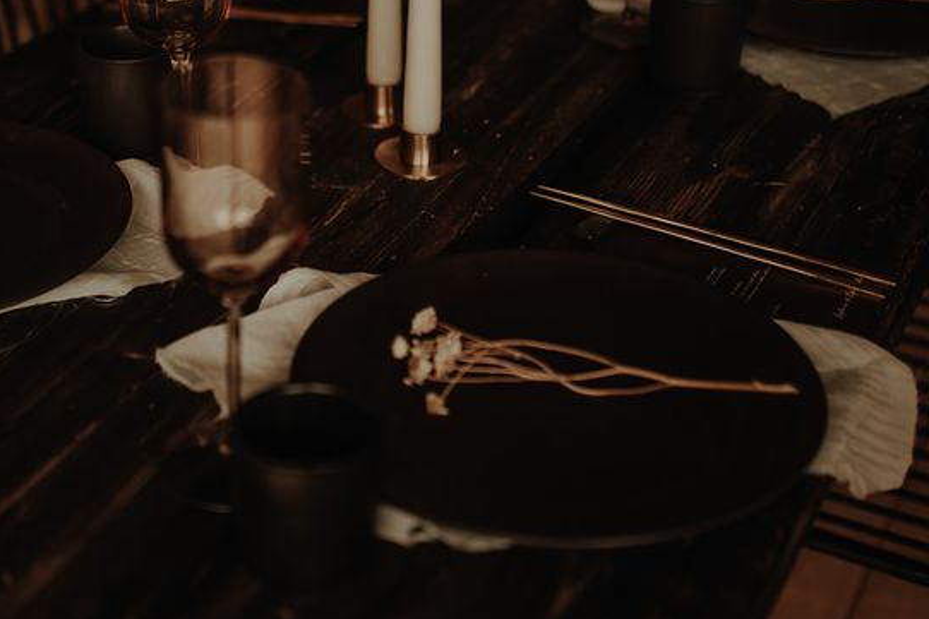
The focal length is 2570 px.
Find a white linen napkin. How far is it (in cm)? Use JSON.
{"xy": [835, 360], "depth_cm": 135.2}
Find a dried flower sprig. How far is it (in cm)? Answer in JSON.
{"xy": [535, 367], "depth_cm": 132.0}
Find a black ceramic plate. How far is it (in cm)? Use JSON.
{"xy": [566, 431], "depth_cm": 126.7}
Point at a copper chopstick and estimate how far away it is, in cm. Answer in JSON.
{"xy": [727, 244], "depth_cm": 148.3}
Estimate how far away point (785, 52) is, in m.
1.724
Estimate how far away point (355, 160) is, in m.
1.586
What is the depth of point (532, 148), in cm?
159.6
